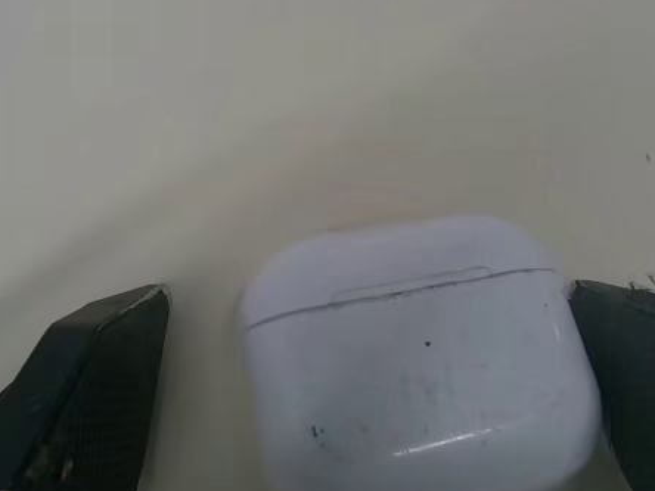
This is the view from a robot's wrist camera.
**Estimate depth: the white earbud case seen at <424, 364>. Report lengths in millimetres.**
I'd estimate 82 millimetres.

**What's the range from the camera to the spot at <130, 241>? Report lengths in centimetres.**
I'd estimate 10.4 centimetres.

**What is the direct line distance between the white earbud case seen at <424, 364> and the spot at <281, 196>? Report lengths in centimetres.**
Around 4.4 centimetres.

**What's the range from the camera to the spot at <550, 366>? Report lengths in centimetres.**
It's about 8.2 centimetres away.

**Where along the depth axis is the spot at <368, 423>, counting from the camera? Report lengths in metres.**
About 0.079 metres.

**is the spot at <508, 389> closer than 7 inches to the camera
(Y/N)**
Y.

